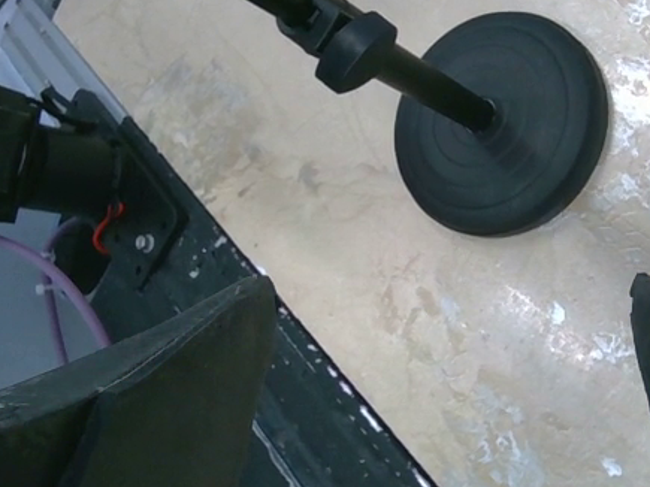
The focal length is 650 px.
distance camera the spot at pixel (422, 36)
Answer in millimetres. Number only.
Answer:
361
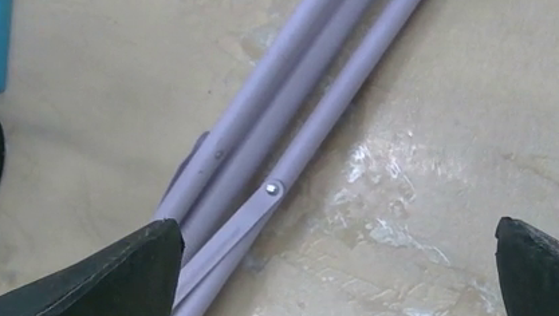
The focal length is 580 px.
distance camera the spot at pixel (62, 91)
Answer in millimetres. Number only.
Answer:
461
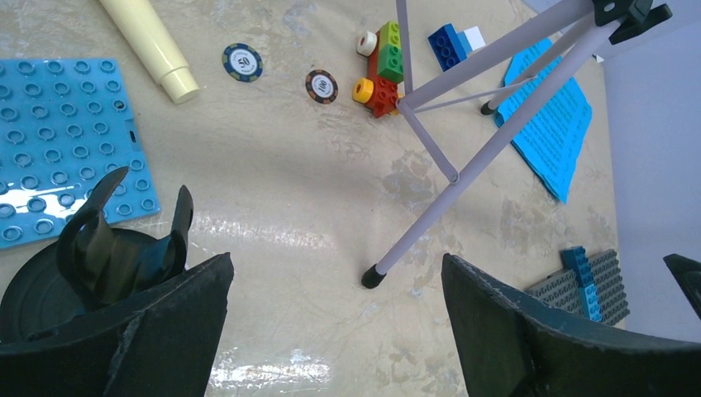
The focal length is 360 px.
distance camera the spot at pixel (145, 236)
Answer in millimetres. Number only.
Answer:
279
